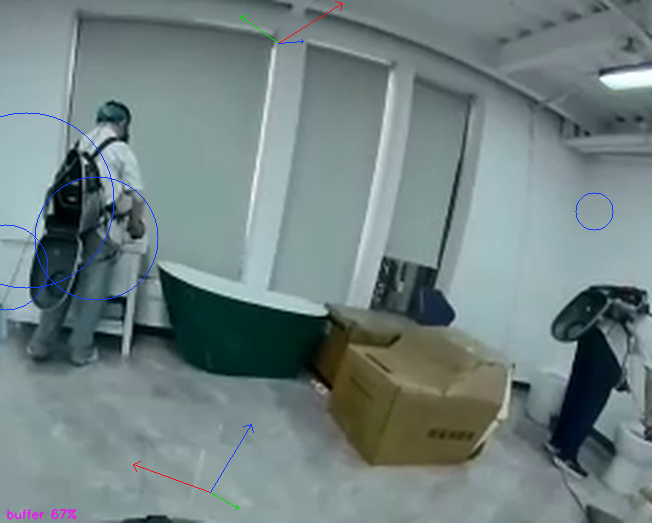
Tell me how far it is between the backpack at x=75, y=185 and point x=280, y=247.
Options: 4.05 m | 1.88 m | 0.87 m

1.88 m

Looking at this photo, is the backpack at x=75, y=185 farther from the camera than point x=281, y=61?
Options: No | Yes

No

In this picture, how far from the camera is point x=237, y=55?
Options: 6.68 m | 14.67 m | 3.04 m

3.04 m

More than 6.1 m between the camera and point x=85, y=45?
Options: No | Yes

No

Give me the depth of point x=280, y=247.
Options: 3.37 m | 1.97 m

3.37 m

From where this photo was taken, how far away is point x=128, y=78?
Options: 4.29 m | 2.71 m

2.71 m

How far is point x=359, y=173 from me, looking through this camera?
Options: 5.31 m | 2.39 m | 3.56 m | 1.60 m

3.56 m

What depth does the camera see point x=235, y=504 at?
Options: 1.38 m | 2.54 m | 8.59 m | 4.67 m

1.38 m

